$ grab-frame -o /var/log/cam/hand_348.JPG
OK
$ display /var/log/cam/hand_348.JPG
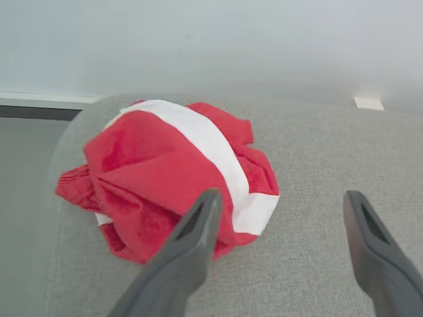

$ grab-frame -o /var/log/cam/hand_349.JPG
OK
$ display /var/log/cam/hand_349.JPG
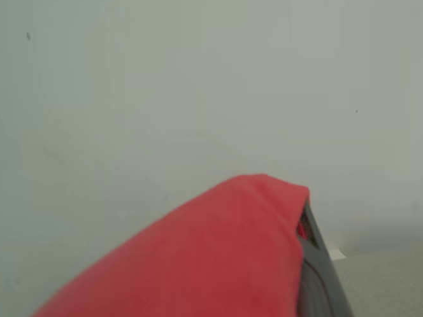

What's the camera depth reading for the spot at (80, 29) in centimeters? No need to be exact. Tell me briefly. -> Maybe 46 cm.
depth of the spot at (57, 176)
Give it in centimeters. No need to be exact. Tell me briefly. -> Depth: 53 cm.
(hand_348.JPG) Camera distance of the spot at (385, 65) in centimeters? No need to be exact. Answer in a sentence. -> That's 56 cm.
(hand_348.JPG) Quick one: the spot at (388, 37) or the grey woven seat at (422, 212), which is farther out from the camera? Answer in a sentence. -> The spot at (388, 37) is farther.
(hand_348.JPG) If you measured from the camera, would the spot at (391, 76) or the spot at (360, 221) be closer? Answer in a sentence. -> Pretty sure it's the spot at (360, 221).
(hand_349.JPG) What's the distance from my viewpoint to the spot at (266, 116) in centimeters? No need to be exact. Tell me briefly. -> Close to 55 cm.
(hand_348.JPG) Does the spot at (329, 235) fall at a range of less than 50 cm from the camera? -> Yes
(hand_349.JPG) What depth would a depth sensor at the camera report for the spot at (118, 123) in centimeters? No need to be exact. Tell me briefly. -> Estimated at 51 cm.
